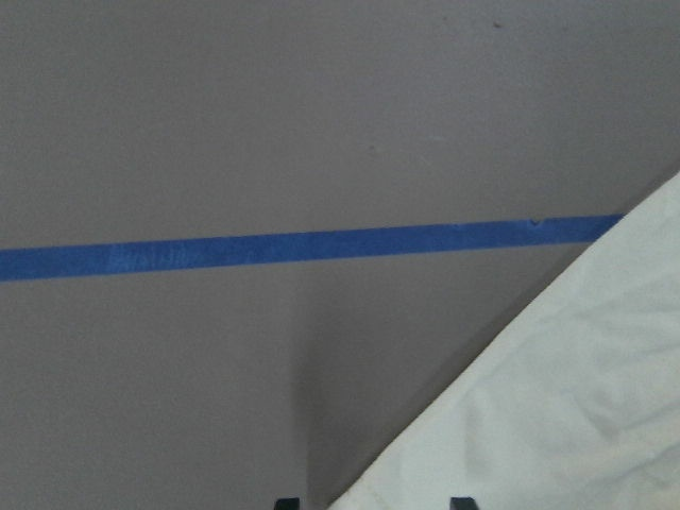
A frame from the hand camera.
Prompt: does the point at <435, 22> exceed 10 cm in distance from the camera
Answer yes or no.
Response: Yes

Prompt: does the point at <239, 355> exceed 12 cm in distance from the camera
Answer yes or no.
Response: Yes

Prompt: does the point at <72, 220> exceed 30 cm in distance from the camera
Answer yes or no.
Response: No

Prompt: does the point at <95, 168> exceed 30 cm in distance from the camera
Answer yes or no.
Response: No

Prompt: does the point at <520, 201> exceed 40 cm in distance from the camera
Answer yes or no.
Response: No

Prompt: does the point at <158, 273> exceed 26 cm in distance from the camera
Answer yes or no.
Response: No

